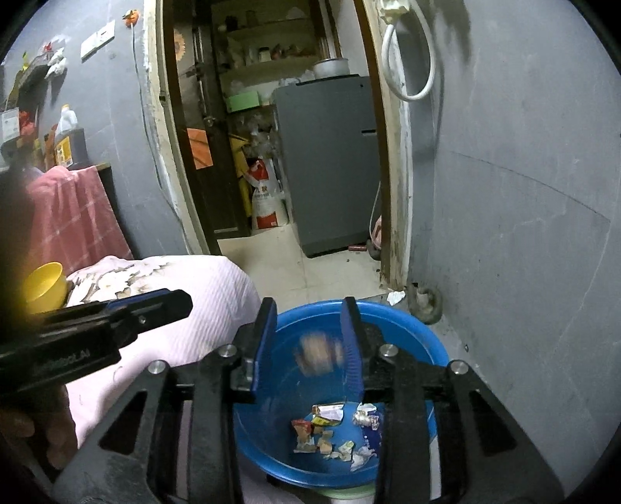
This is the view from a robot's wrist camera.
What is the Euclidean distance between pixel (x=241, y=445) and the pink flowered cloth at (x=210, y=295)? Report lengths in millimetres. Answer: 182
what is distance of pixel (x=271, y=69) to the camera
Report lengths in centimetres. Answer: 152.0
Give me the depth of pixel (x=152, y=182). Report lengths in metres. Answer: 0.626
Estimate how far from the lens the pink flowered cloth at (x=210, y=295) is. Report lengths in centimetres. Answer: 27.5
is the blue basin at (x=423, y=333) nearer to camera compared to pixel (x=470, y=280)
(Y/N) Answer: Y
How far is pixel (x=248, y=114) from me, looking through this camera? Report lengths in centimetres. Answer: 154.9
